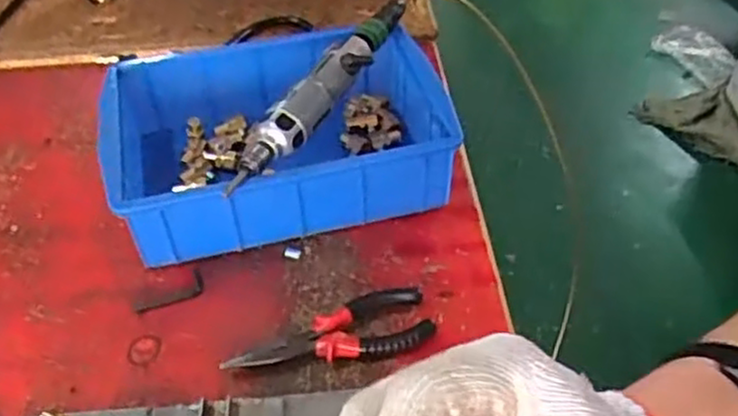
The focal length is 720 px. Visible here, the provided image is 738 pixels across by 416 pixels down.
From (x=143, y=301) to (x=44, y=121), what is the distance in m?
0.291

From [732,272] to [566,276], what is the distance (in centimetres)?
34.5

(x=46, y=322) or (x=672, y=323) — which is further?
(x=672, y=323)

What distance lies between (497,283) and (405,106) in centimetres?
21.7

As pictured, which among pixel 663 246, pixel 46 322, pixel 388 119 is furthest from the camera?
pixel 663 246

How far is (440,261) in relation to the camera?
61.3cm

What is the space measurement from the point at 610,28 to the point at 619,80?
26.7 cm

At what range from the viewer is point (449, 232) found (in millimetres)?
631

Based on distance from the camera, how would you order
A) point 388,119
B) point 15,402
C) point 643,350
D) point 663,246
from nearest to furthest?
1. point 15,402
2. point 388,119
3. point 643,350
4. point 663,246

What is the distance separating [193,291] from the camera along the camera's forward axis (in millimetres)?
591

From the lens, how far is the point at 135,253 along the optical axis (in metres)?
0.611

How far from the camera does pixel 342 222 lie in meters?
0.628

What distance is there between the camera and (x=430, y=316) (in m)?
0.572

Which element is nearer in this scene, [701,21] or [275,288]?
[275,288]

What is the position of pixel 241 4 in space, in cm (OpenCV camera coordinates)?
(-15.8, -25.2, 89.6)

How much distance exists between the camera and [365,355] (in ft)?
1.768

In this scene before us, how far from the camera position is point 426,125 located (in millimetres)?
691

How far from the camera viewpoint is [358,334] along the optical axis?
1.837 feet

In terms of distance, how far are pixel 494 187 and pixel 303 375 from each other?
4.194 feet

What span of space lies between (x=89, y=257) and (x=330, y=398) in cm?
26.1

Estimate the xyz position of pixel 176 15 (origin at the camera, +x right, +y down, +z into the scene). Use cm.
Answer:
(-23.5, -23.5, 88.3)

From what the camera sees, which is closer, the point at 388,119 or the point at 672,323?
the point at 388,119

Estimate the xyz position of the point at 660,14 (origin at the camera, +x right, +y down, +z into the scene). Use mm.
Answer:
(896, -596, 2215)
